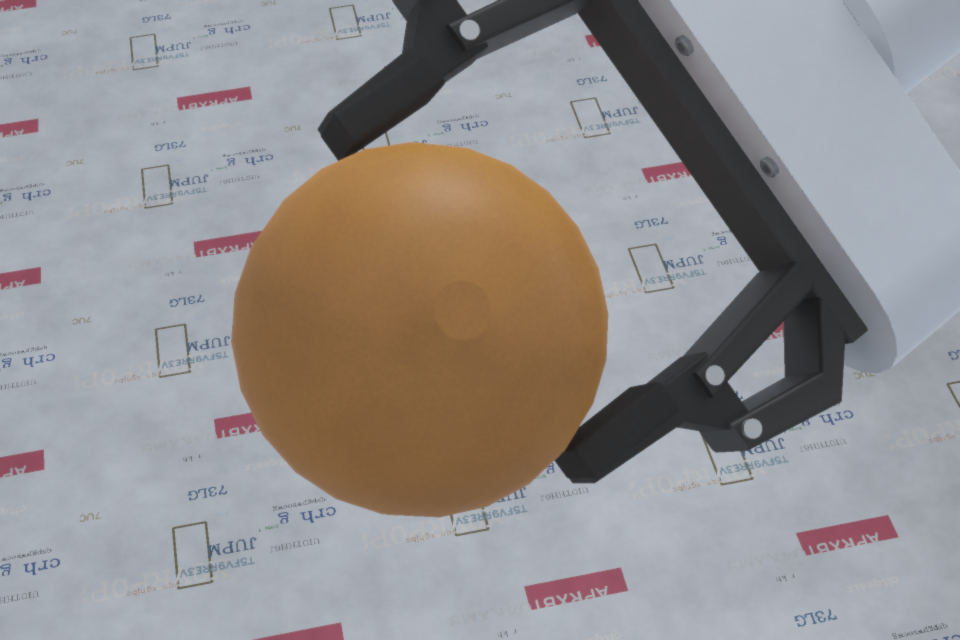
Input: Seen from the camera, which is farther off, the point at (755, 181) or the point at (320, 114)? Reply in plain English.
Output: The point at (320, 114) is further away.
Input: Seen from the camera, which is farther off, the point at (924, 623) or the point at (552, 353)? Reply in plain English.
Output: The point at (924, 623) is further away.
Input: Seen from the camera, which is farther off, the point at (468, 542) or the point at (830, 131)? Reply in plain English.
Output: The point at (468, 542) is further away.
